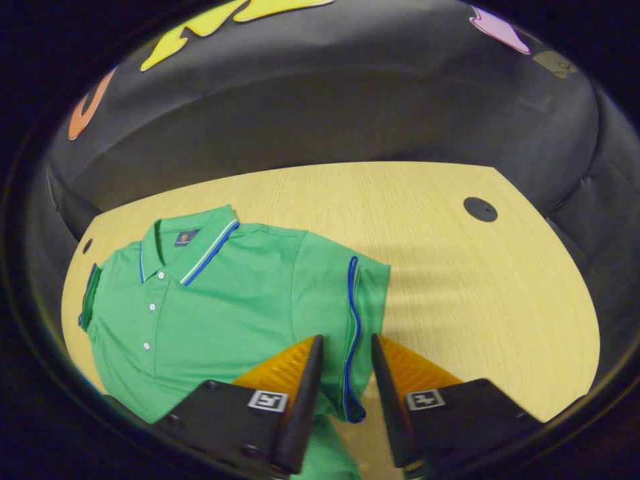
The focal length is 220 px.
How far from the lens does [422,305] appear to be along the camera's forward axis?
158mm

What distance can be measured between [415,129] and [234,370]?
414mm

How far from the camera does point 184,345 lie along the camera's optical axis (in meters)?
0.145

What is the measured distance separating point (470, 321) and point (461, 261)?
7.4cm

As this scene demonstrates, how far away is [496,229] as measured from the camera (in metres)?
0.205

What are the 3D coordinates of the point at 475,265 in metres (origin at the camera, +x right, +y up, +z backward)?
(0.158, -0.028, -0.176)

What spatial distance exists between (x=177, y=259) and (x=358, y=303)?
219 mm

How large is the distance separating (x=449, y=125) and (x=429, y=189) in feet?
0.474

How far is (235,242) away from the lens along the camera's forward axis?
0.788 feet

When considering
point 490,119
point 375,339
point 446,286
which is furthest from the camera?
point 490,119

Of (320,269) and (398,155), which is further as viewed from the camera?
(398,155)

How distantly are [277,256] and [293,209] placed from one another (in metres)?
0.084

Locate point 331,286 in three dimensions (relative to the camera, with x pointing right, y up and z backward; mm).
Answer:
(9, -47, -186)

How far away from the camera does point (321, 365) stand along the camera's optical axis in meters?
0.114

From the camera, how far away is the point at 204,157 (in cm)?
31.9

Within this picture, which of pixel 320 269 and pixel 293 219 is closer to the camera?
pixel 320 269

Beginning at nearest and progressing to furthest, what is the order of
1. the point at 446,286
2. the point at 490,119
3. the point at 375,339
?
1. the point at 375,339
2. the point at 446,286
3. the point at 490,119

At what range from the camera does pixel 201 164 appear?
1.088 ft

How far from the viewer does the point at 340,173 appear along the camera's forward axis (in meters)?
0.324

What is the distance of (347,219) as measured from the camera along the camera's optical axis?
0.245 meters

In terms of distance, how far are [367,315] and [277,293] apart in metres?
0.082

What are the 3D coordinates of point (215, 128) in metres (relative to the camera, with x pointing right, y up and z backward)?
(-0.175, 0.203, -0.273)

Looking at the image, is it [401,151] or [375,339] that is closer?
[375,339]
